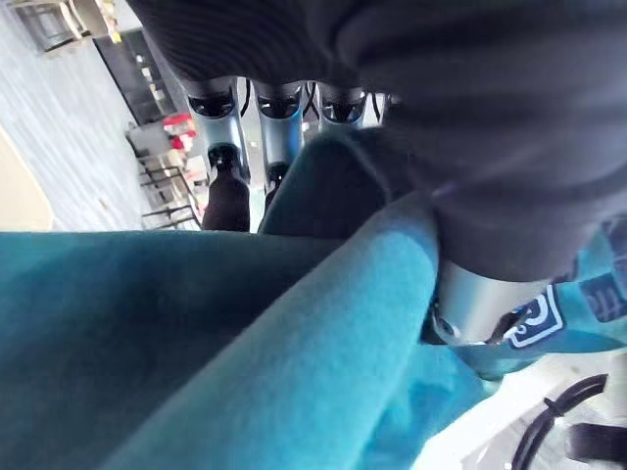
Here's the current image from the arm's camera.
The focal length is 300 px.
Would the spot at pixel (293, 370) be farther from the viewpoint than the spot at pixel (178, 358)? True or false? Answer: False
If you stretched a string from the spot at pixel (169, 286) straight to the teal cloth near (195, 332), how long would it be? Answer: 14 mm
In terms of distance from the camera, does the spot at pixel (611, 182) exceed the teal cloth near (195, 332)? True or false? Answer: False
